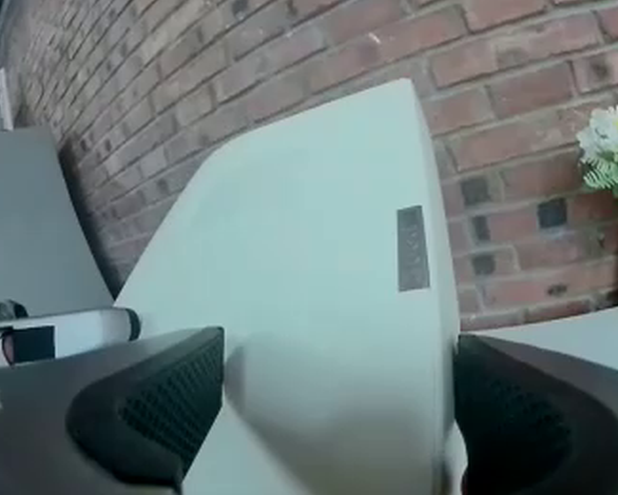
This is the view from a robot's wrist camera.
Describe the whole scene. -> A gripper with two dark, textured fingers is around a pale, flat-faced object bearing a small grey label. Behind it is a brick-patterned wall, with white flowers and green leaves at the right edge. A grey panel and a white and black item are visible on the left.
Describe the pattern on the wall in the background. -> The wall has rows of reddish-brown bricks with some darker ones and paler mortar lines between them.
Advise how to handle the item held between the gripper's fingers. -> Keep a steady, gentle grip on both sides.
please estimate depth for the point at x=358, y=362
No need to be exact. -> 9 cm
